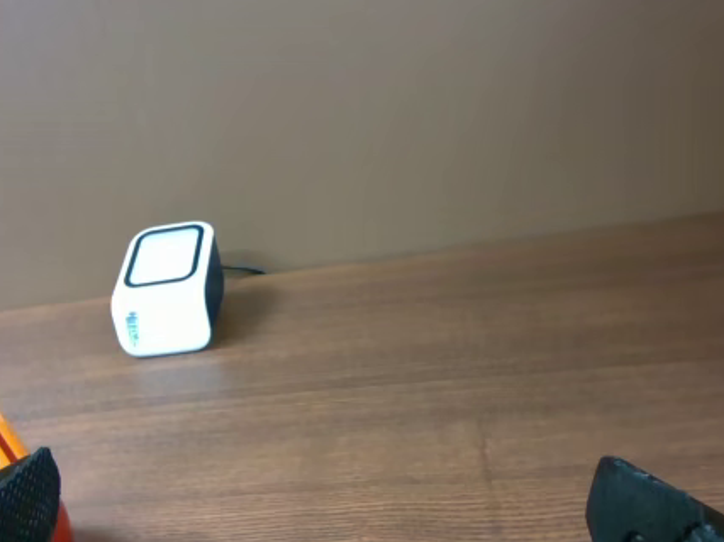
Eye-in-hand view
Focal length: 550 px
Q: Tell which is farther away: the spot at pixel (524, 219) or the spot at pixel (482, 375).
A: The spot at pixel (524, 219).
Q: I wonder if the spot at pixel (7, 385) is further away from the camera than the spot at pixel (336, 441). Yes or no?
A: Yes.
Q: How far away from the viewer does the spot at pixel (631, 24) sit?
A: Approximately 21.4 inches.
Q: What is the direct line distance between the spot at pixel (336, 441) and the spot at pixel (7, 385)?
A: Approximately 13.2 inches.
